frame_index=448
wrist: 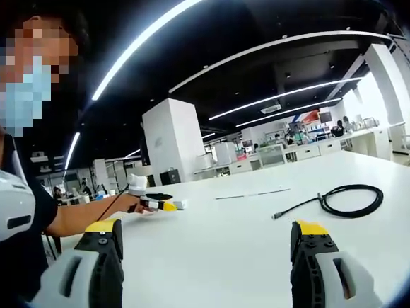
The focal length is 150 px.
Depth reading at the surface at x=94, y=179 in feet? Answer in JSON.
{"estimate_ft": 17.1}
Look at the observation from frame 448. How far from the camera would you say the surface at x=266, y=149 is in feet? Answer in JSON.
{"estimate_ft": 7.1}
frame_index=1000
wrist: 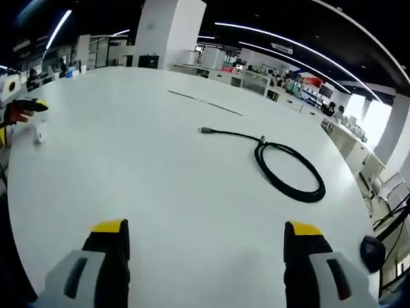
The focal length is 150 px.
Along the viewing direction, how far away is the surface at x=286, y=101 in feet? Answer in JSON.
{"estimate_ft": 6.3}
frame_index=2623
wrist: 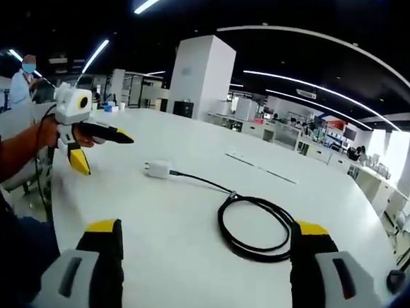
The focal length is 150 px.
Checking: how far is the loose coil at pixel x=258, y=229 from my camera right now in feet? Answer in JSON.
{"estimate_ft": 0.8}
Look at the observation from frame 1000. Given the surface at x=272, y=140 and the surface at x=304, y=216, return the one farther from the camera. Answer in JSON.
{"estimate": "surface at x=272, y=140"}
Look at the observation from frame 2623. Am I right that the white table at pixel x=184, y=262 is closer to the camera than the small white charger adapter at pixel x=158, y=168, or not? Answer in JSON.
{"estimate": true}
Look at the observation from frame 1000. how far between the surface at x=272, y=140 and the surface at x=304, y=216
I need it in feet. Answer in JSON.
{"estimate_ft": 0.7}
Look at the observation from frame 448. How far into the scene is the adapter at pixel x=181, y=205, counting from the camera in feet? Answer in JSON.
{"estimate_ft": 1.8}
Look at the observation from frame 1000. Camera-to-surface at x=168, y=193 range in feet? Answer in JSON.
{"estimate_ft": 0.5}
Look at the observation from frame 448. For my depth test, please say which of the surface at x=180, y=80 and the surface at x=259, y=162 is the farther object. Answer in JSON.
{"estimate": "surface at x=180, y=80"}
